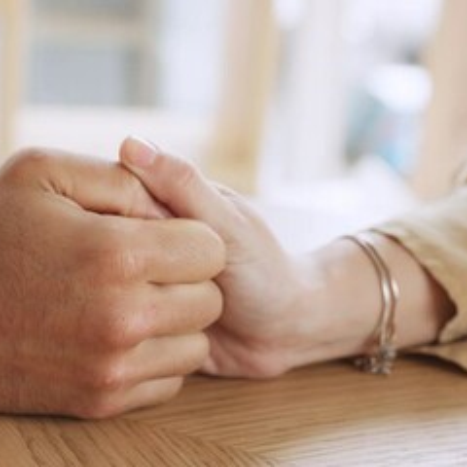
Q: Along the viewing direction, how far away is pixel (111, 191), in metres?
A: About 0.643 m.
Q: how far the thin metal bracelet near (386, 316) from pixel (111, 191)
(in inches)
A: About 5.5 in.
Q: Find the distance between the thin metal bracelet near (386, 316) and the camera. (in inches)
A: About 27.9 in.
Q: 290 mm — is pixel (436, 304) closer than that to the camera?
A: Nope.
